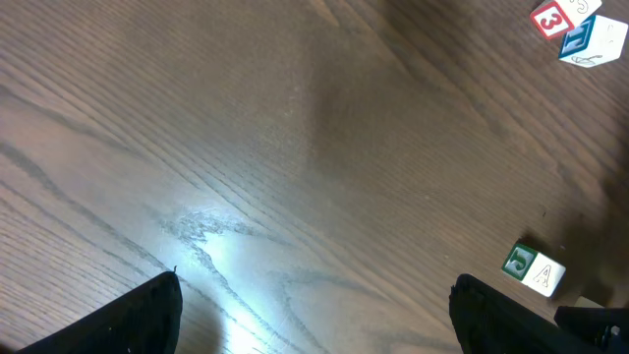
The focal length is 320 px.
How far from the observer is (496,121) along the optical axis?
288mm

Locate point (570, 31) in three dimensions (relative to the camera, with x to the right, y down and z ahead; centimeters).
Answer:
(22.4, -12.9, 28.0)

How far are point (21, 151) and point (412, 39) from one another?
339 mm

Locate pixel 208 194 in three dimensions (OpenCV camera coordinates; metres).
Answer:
(-0.092, 0.014, 0.272)

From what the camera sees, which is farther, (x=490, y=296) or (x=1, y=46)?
(x=1, y=46)

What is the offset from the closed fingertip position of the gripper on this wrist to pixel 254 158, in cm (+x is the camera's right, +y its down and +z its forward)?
(-5.3, -5.0, 17.7)

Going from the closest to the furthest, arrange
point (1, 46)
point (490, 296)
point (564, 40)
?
1. point (490, 296)
2. point (1, 46)
3. point (564, 40)

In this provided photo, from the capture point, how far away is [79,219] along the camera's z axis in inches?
10.41

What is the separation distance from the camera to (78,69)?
0.839 ft

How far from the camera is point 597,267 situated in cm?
30.6

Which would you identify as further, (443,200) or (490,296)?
(443,200)

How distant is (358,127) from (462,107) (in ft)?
0.316

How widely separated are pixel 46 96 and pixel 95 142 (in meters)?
0.051

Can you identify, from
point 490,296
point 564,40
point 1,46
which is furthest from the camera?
point 564,40

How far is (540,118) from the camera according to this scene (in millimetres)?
291

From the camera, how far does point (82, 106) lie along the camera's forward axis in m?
0.258

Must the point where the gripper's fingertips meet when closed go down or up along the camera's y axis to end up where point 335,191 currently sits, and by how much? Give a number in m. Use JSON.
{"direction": "up", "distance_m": 0.022}

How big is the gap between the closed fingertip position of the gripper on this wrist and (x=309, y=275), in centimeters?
19.6

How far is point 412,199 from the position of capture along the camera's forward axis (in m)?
0.286

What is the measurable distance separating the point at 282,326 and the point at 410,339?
0.393 feet

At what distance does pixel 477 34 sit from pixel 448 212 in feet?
0.526

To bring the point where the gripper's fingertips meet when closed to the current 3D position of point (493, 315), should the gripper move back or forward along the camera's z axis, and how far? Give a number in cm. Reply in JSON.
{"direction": "back", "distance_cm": 2.2}

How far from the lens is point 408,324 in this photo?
29.5 centimetres

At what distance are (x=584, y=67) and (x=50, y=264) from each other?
501 millimetres

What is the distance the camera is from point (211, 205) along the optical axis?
10.73 inches

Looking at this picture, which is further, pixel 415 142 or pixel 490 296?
pixel 415 142

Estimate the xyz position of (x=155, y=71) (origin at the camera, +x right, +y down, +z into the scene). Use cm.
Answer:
(-13.3, -8.7, 26.1)
